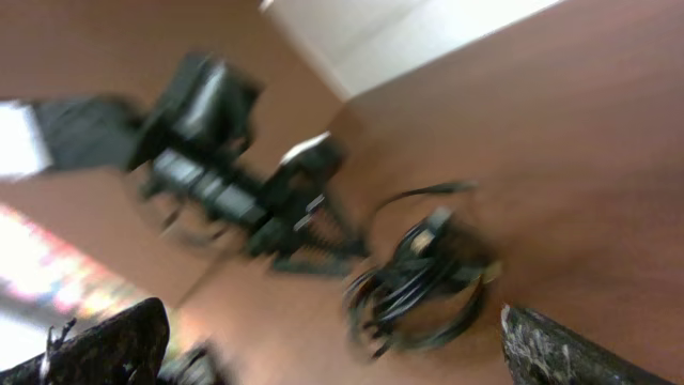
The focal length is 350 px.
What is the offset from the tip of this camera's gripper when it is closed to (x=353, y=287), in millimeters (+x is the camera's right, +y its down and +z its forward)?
(17, 77, 311)

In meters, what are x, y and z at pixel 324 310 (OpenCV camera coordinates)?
(-0.017, 0.144, 0.418)

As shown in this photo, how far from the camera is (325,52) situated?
1038 mm

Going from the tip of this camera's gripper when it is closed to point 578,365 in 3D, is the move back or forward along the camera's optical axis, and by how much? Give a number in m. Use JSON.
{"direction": "back", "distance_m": 0.028}

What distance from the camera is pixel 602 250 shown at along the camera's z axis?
23.3cm

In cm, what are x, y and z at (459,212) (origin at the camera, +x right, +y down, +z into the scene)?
(12.7, 2.2, 36.7)

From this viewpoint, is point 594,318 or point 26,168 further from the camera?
point 26,168

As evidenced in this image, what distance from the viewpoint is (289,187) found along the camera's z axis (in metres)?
0.280

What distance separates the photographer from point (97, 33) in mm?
801

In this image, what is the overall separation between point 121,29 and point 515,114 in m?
0.892

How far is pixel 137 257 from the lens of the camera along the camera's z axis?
853mm

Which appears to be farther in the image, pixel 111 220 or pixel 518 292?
pixel 111 220

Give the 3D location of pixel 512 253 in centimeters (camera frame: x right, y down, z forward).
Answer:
(14.3, 5.1, 28.4)

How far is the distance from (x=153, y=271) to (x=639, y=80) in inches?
38.45

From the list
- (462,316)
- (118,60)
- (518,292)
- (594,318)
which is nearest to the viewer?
(594,318)

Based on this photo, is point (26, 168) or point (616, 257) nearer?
point (616, 257)

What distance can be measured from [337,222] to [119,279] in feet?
2.553

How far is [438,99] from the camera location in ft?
1.985

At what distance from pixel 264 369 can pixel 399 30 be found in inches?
28.91

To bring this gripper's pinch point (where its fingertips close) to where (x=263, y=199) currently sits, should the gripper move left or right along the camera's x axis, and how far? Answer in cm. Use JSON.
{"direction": "left", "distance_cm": 5.9}

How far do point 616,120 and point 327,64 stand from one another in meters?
0.890

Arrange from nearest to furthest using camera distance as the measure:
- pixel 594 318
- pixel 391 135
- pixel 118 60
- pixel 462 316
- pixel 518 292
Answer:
pixel 594 318
pixel 518 292
pixel 462 316
pixel 391 135
pixel 118 60

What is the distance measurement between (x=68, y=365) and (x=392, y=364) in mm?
277

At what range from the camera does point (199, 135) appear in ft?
0.945

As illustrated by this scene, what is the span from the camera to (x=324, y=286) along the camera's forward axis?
45.6cm

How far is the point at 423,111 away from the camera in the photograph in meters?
0.618

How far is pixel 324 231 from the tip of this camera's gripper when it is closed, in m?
0.193
